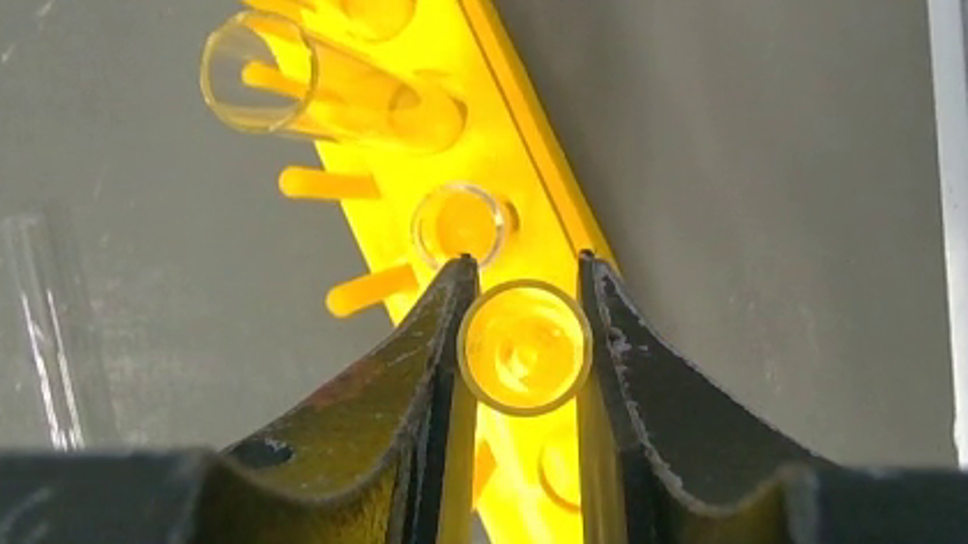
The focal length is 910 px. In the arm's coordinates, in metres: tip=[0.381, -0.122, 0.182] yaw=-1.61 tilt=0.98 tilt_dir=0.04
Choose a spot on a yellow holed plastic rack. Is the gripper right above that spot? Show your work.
Yellow holed plastic rack: at (455, 47)
Where the gripper would land: (532, 282)
Offset right in the picture ≈ -0.029 m
Offset up in the picture ≈ 0.056 m
Picture right, in the arm's axes = (cos(yaw), sin(yaw)) = (cos(-1.61), sin(-1.61)) = (-0.039, -0.999)
Picture up, in the arm's axes = (-sin(yaw), cos(yaw)) = (0.999, -0.039)
Move = offset right × picture right + offset up × picture up = -0.029 × (-0.039, -0.999) + 0.056 × (0.999, -0.039) = (0.057, 0.027) m
New position = tip + move = (0.381, -0.122) + (0.057, 0.027) = (0.438, -0.095) m
Length of the move = √(0.057² + 0.027²) = 0.063 m
Lined up (within 0.02 m)? 0.063 ≥ 0.02, so no
